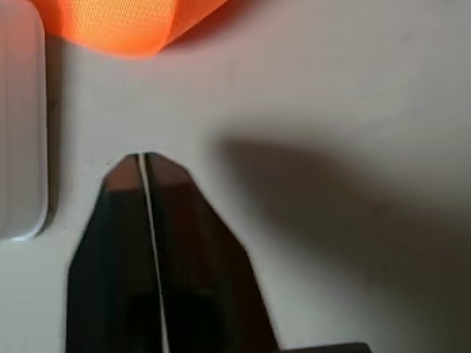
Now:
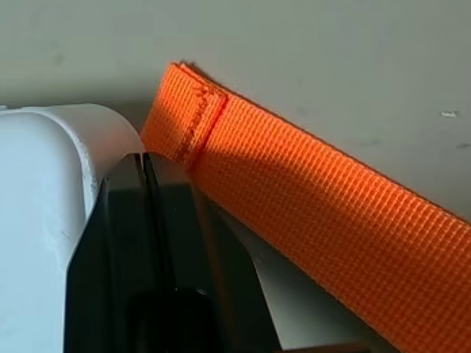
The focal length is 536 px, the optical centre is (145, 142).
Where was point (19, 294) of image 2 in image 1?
out of view
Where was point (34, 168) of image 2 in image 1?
out of view
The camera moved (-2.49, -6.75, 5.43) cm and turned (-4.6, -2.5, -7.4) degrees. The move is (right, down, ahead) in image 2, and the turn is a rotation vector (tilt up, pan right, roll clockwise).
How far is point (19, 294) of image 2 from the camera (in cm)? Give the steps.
In image 1: out of view, so can't triangulate
Depth: about 12.4 cm
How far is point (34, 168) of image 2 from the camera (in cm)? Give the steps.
In image 1: out of view, so can't triangulate
Depth: about 11.8 cm
